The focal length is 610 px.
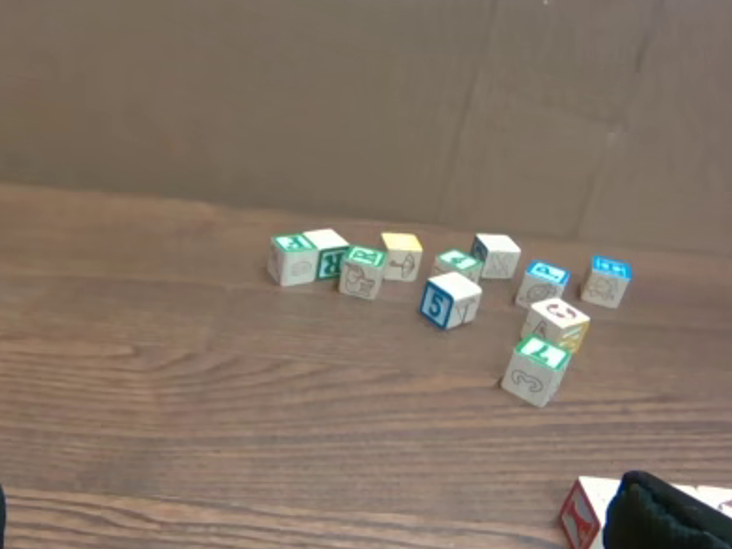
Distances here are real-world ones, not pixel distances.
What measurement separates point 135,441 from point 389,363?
0.178 meters

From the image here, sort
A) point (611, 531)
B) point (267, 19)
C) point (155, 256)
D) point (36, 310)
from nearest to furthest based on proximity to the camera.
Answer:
point (611, 531), point (36, 310), point (155, 256), point (267, 19)

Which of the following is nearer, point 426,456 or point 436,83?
point 426,456

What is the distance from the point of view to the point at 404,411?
37.6 centimetres

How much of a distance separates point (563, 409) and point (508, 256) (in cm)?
16.9

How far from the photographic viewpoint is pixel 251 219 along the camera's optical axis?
0.587 meters

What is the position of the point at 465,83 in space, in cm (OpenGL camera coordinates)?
(9.0, 17.7, -58.4)

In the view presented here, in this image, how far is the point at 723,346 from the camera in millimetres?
519

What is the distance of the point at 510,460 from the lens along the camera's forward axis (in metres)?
0.355

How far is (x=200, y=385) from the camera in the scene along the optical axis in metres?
0.360

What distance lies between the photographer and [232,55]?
21.78 inches

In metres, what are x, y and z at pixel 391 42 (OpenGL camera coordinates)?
(0.021, 0.210, -0.560)

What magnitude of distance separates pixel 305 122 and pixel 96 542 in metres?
0.432

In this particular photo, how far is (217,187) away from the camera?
24.11 inches

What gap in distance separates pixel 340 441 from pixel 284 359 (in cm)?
7.9

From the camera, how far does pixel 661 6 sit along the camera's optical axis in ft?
1.868

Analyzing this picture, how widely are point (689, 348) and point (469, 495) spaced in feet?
0.895

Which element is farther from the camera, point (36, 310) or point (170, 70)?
point (170, 70)

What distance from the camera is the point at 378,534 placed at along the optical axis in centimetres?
29.2

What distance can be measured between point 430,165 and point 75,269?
35.1 centimetres

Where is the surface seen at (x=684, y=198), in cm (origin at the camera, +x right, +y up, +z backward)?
(31.9, 7.6, -66.3)

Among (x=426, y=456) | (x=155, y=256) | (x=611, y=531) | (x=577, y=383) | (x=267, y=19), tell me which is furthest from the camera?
(x=267, y=19)

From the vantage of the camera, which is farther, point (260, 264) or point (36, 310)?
point (260, 264)
